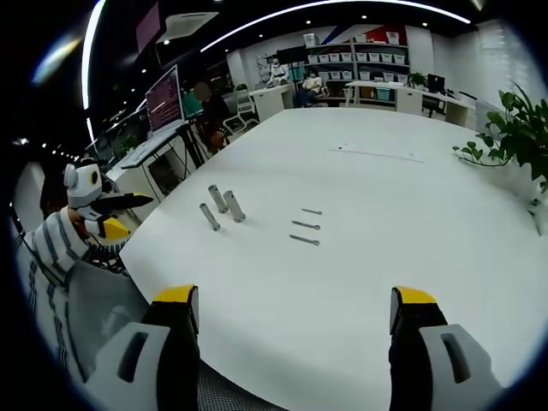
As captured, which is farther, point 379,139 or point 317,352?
point 379,139

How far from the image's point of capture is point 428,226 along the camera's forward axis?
248 millimetres

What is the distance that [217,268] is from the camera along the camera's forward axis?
0.280m

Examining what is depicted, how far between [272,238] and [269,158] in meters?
0.311

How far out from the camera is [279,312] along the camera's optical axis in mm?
209

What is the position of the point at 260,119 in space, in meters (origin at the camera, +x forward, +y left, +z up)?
(3.344, 0.504, 1.841)

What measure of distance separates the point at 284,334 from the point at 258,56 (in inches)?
253.80

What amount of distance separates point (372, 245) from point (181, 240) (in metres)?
0.373

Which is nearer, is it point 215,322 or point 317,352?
point 317,352

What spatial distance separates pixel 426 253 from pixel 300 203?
0.833 feet

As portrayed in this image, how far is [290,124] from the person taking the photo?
0.772m

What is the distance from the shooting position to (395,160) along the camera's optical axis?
16.20 inches

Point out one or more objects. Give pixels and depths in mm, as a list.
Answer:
- pins [221,206]: 380 mm

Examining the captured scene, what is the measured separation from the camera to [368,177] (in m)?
0.378

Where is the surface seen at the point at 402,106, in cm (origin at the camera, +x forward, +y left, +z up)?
(198.6, -175.5, 155.9)

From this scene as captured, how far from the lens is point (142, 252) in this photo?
1.125 feet

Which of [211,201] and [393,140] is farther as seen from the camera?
[393,140]

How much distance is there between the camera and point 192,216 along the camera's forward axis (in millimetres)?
404
